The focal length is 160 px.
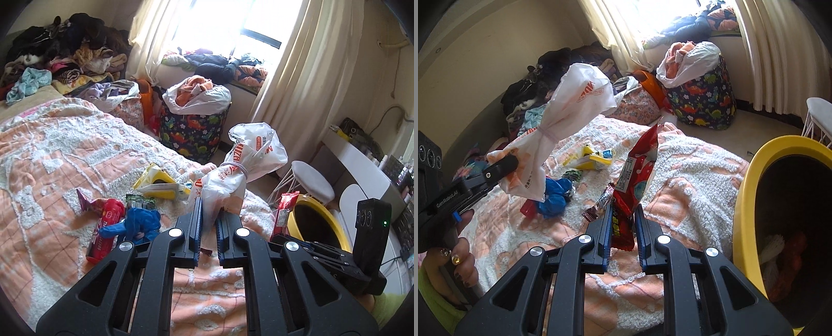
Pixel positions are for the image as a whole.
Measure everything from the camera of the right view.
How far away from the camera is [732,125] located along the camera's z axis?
3.138 ft

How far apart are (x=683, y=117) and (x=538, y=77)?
155.8 cm

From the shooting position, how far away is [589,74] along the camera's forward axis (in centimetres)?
13.7

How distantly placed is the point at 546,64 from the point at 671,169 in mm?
1825

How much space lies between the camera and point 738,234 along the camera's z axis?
9.8 centimetres

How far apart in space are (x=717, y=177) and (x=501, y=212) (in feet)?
1.658

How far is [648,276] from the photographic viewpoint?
0.467 feet

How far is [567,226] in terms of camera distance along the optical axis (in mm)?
229

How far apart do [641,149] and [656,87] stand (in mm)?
1581

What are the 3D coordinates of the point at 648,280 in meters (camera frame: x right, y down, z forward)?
(0.026, 0.121, 0.139)

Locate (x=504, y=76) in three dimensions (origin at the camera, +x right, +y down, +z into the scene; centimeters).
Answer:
(-175.2, -136.2, 153.2)

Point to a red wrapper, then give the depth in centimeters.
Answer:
(638, 178), 11.8 centimeters

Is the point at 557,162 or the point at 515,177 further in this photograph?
the point at 557,162

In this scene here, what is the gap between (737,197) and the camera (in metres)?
0.127

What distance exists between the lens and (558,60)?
51.17 inches

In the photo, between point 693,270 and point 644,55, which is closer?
point 693,270

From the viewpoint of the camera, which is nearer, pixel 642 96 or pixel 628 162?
pixel 628 162

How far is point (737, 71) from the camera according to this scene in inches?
30.83

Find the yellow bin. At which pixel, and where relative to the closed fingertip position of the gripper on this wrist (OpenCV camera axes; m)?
(752,170), offset (0.136, -0.035, 0.000)
